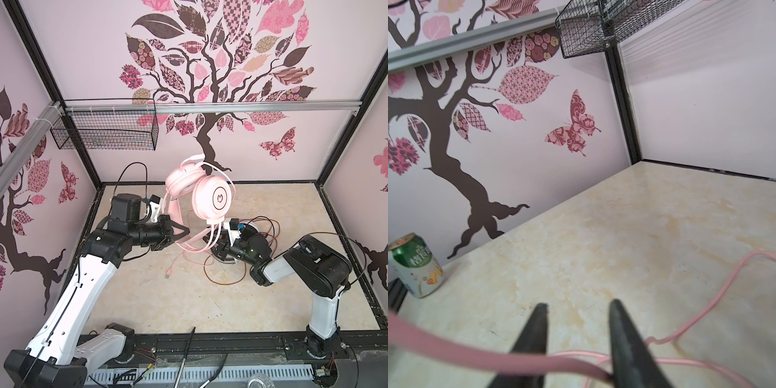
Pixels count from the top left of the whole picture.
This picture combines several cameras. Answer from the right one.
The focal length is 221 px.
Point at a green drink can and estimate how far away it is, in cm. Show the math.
Location: (415, 265)
Edges: (397, 239), (433, 291)
Size in pixels = √((433 - 397)² + (291 - 239)²) = 63 px
Real size ≈ 12.2 cm
Depth = focal length × real size / size in pixels = 221 × 12.2 / 63 = 42.8 cm
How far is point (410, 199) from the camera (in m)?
0.554
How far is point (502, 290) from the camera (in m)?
0.386
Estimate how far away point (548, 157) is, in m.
0.672
